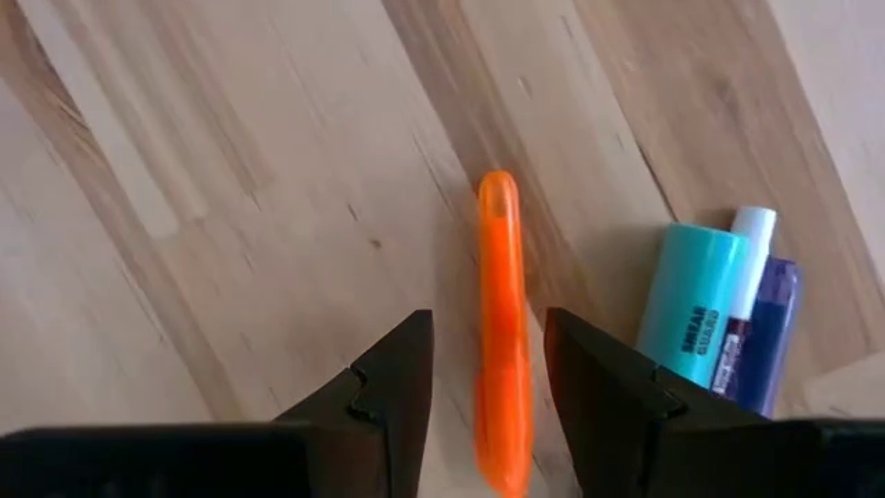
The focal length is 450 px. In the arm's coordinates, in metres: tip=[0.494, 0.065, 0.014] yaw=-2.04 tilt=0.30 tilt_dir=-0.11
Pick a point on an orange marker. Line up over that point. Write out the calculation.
Orange marker: at (501, 332)
Going straight down, the gripper lands at: (494, 317)
Error right in the picture ≈ 0.002 m
Error up in the picture ≈ -0.004 m
Picture right, in the arm's axes = (cos(yaw), sin(yaw)) = (cos(-2.04), sin(-2.04)) = (-0.452, -0.892)
Picture up, in the arm's axes = (-sin(yaw), cos(yaw)) = (0.892, -0.452)
Move = error right × picture right + error up × picture up = 0.002 × (-0.452, -0.892) + (-0.004) × (0.892, -0.452) = (-0.004, 0.000) m
Target = tip + move = (0.494, 0.065) + (-0.004, 0.000) = (0.490, 0.065) m
Length of the move = √((-0.004)² + 0.000²) = 0.004 m
Lined up before moving (within 0.02 m)? 0.004 < 0.02, so yes
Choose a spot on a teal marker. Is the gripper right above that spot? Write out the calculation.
Teal marker: at (694, 311)
Going straight down, the gripper lands at: (494, 317)
Error right in the picture ≈ 0.047 m
Error up in the picture ≈ 0.004 m
Picture right, in the arm's axes = (cos(yaw), sin(yaw)) = (cos(-2.04), sin(-2.04)) = (-0.452, -0.892)
Picture up, in the arm's axes = (-sin(yaw), cos(yaw)) = (0.892, -0.452)
Move = error right × picture right + error up × picture up = 0.047 × (-0.452, -0.892) + 0.004 × (0.892, -0.452) = (-0.018, -0.044) m
Target = tip + move = (0.494, 0.065) + (-0.018, -0.044) = (0.476, 0.021) m
Length of the move = √((-0.018)² + (-0.044)²) = 0.048 m
Lined up (within 0.02 m)? 0.048 ≥ 0.02, so no
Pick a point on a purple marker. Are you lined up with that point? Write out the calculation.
Purple marker: at (768, 325)
Going straight down, the gripper lands at: (494, 317)
Error right in the picture ≈ 0.070 m
Error up in the picture ≈ -0.001 m
Picture right, in the arm's axes = (cos(yaw), sin(yaw)) = (cos(-2.04), sin(-2.04)) = (-0.452, -0.892)
Picture up, in the arm's axes = (-sin(yaw), cos(yaw)) = (0.892, -0.452)
Move = error right × picture right + error up × picture up = 0.070 × (-0.452, -0.892) + (-0.001) × (0.892, -0.452) = (-0.033, -0.062) m
Target = tip + move = (0.494, 0.065) + (-0.033, -0.062) = (0.461, 0.003) m
Length of the move = √((-0.033)² + (-0.062)²) = 0.070 m
Lined up (within 0.02 m)? 0.070 ≥ 0.02, so no
